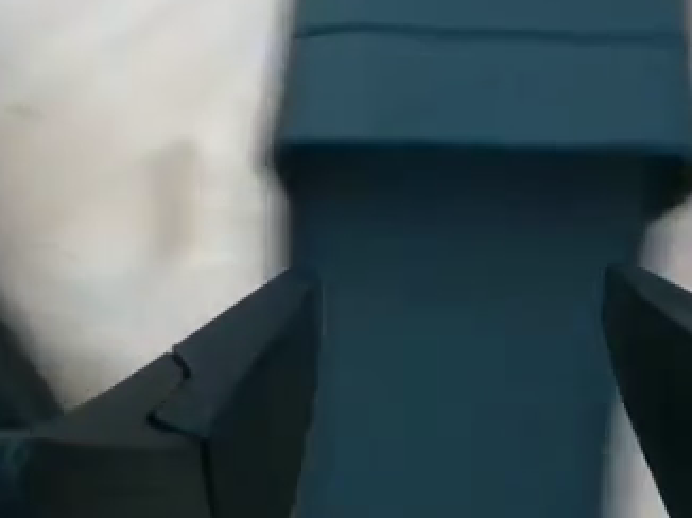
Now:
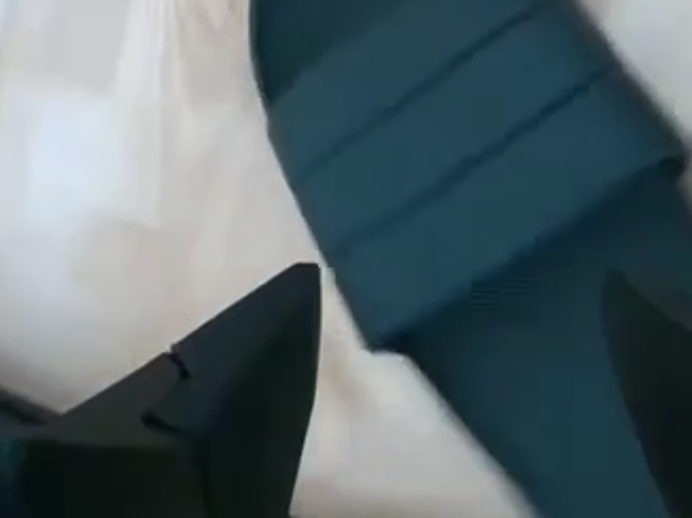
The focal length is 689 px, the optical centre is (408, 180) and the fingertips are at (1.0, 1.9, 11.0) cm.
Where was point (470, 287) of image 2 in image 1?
[404, 144]
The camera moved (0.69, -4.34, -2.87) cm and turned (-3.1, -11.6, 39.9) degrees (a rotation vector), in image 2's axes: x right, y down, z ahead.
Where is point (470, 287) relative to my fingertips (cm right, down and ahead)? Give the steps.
Same point in image 1: (404, 144)
Lens distortion: small
With the camera's turn undone = (404, 144) rotated by (3.1, 11.6, -39.9) degrees = (499, 72)
Disparity in y = 72 - 287 = -215 px
Pixels from centre = 72 - 180 = -108 px
Depth = (focal length * move down - pixels from centre * move ahead) / disparity = (689 * (-4.34) - (-108) * (-2.87)) / (-215) = (-2990.26 - 309.96) / (-215) = -3300.22 / (-215) = 15.3 cm
Right of the camera = (x - centre x) * depth / focal length = (470 - 408) * 15.3 / 689 = 1.4 cm
Down from the camera = (y - centre y) * depth / focal length = (287 - 180) * 15.3 / 689 = 2.4 cm
From the fingertips = (right, down, depth) - fingertips = (1.4, 2.4, 15.3) - (1.0, 1.9, 11.0) = (0.4, 0.5, 4.3) cm
Would the fingertips close on that exact spot? no
